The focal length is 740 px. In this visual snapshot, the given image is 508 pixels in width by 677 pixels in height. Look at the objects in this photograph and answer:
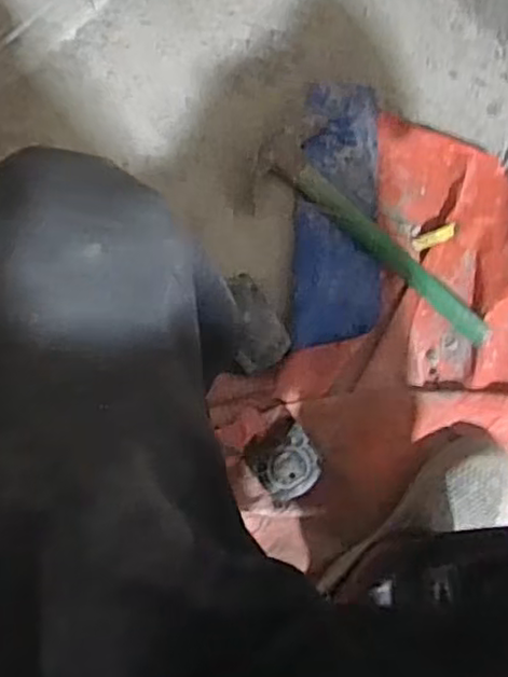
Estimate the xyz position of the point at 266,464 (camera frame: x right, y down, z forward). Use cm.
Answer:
(1.5, 13.1, 77.4)

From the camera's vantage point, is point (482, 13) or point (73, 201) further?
point (482, 13)

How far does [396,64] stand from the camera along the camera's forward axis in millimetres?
826

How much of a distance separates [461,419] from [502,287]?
15.8 cm

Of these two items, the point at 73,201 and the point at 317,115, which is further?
the point at 317,115

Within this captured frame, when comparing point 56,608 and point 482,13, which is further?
point 482,13

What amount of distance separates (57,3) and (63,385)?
55.2 centimetres

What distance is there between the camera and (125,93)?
801 millimetres

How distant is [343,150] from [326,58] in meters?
0.109

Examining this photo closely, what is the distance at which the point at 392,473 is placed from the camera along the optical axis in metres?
0.786

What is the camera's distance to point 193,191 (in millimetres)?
802

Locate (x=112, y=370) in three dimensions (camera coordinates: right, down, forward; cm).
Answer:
(-6.1, 1.4, 33.0)

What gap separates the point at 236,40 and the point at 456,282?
36.8 cm

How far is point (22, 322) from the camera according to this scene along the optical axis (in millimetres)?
322

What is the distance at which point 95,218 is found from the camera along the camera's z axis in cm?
32.1

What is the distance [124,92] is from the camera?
80.0 centimetres

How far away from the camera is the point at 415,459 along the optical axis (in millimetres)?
782

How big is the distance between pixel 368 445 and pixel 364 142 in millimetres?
335

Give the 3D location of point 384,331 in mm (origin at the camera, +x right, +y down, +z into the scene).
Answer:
(145, -8, 802)

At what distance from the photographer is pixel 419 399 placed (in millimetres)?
820

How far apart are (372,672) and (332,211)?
488 mm
